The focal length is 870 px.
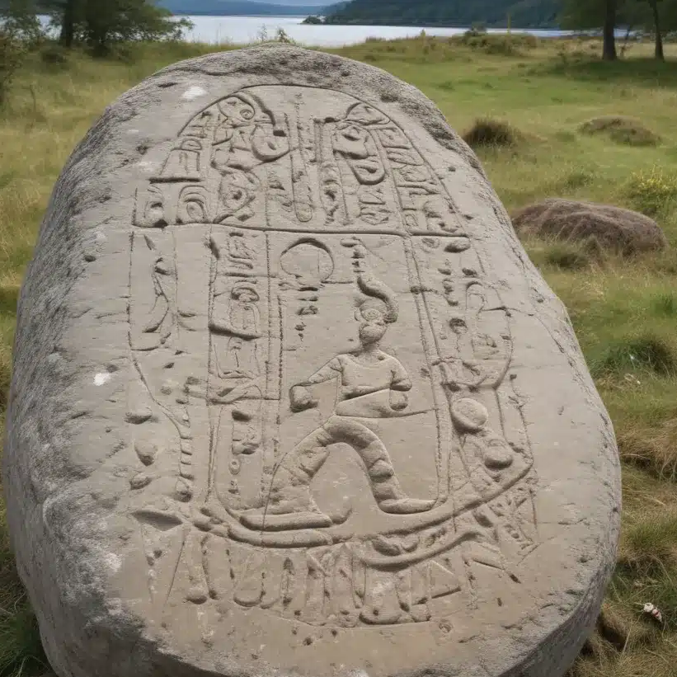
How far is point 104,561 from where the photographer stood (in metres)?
1.96

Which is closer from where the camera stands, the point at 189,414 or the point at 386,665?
the point at 386,665

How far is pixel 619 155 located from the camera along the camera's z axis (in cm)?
930

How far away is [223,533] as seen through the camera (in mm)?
2080

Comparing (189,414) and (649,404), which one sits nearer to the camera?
(189,414)

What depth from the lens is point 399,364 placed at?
100 inches

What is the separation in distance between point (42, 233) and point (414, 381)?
1527 millimetres

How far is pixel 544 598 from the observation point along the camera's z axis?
6.73 feet

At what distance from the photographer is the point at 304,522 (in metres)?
2.13

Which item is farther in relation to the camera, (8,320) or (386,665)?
(8,320)

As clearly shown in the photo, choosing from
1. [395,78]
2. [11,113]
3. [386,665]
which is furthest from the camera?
[11,113]

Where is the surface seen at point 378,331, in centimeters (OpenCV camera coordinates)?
(12, -2, 261)

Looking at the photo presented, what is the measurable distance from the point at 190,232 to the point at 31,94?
8293mm

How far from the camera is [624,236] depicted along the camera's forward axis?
235 inches

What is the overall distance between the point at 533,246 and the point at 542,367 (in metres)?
3.51

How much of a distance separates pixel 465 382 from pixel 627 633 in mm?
957

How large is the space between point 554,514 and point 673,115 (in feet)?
35.6

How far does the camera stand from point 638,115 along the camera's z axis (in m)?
11.8

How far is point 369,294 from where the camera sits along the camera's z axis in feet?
9.03

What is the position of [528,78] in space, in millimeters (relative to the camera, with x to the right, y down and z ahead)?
(3386, -4615, 15403)

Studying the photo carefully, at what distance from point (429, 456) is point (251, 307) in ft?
2.38

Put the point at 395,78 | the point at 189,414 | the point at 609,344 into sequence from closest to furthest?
1. the point at 189,414
2. the point at 395,78
3. the point at 609,344

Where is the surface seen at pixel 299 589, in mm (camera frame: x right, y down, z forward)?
(-89, 579, 1998)
